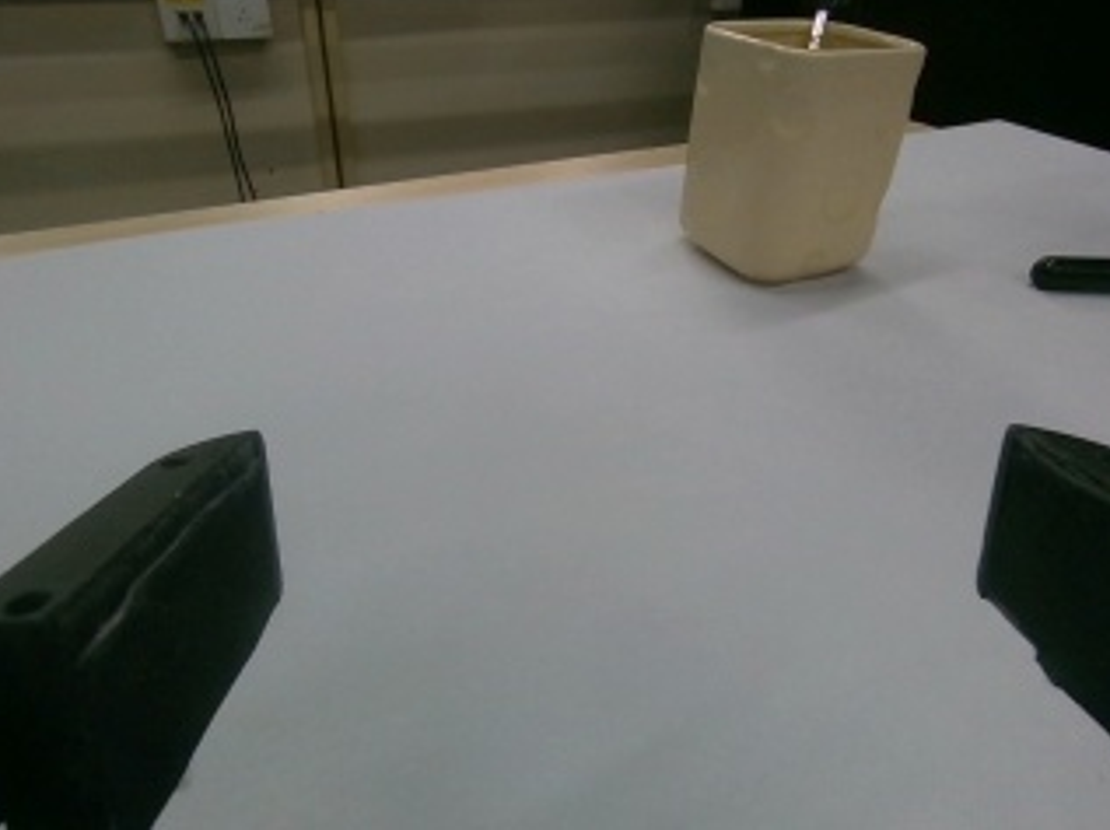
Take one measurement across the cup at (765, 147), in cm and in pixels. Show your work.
Real size ≈ 9.7 cm
Endpoints: (691, 137), (896, 166)
Size in pixels = sqrt((896 - 691)^2 + (166 - 137)^2) = 207 px
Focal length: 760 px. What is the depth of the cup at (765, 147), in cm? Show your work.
Depth = focal length * real size / size in pixels = 760 * 9.7 / 207 = 35.6 cm
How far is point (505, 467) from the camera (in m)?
0.259
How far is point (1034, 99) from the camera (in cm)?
94.9
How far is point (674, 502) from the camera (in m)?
0.248
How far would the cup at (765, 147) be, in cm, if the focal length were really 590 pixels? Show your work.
Depth = focal length * real size / size in pixels = 590 * 9.7 / 207 = 27.6 cm
